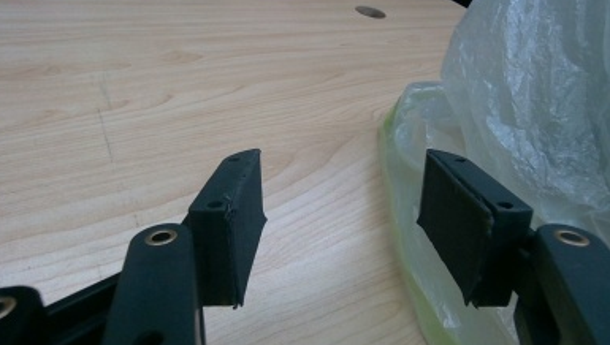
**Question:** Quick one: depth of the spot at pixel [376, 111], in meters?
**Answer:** approx. 0.326 m

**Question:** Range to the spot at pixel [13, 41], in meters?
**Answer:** approx. 0.307 m

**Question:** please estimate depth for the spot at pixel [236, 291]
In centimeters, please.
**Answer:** approx. 8.2 cm

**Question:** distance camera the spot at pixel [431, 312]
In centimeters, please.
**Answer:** approx. 18.6 cm

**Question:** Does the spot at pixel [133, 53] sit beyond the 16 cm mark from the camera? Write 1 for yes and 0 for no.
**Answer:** 1

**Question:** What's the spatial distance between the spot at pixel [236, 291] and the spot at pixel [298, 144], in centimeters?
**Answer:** approx. 19.7 cm

